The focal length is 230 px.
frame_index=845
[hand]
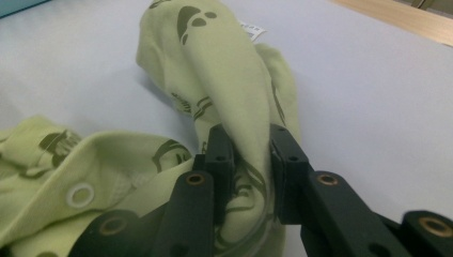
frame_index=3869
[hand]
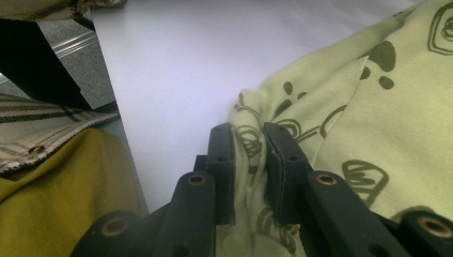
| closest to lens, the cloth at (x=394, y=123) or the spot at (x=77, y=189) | the cloth at (x=394, y=123) |
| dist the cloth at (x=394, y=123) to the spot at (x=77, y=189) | 23 centimetres |
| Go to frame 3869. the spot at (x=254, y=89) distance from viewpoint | 12 centimetres |
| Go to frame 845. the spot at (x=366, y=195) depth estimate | 14 centimetres |
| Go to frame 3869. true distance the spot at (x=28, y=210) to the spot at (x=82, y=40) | 106 centimetres |
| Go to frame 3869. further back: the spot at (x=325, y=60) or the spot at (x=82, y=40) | the spot at (x=82, y=40) |
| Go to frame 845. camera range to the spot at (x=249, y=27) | 24 centimetres |
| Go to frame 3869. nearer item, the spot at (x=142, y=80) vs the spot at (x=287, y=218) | the spot at (x=287, y=218) |
